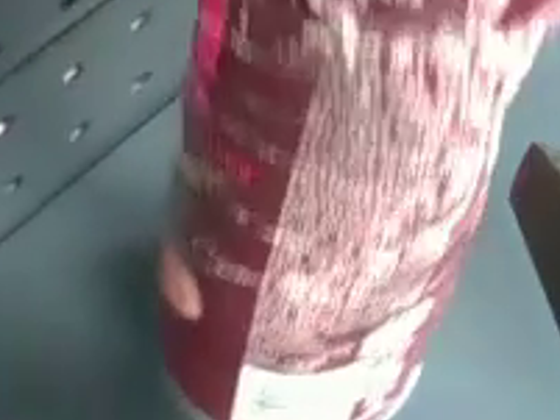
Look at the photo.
Weighing the point at (553, 90) against the point at (20, 212) for camera distance, the nearer is the point at (20, 212).
Weighing the point at (530, 123) against the point at (118, 379) for camera distance, the nearer is the point at (118, 379).
The distance of the point at (51, 276) from the point at (71, 415) is about 4 centimeters.
Along the camera's viewing axis, the point at (51, 276) is 24 centimeters out.
From the viewpoint of this photo, the point at (71, 415) is 22 centimeters away.
As the crow flies, the point at (104, 26) to the point at (118, 379) is 9 centimeters.
The range from the camera to the point at (104, 26) is 22 centimeters.
The distance of the point at (530, 123) from the point at (553, 90) is about 2 centimeters.
